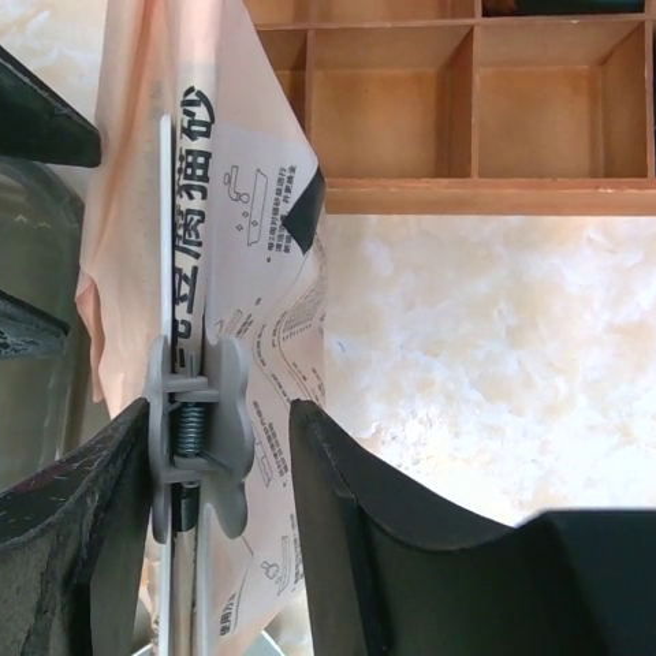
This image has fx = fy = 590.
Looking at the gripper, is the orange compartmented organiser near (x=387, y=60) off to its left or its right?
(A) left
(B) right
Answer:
(B) right
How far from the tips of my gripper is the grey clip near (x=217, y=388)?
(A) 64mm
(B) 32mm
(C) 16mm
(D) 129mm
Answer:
(C) 16mm
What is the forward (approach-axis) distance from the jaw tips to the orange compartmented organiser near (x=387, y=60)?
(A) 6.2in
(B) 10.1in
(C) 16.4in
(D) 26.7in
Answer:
(B) 10.1in
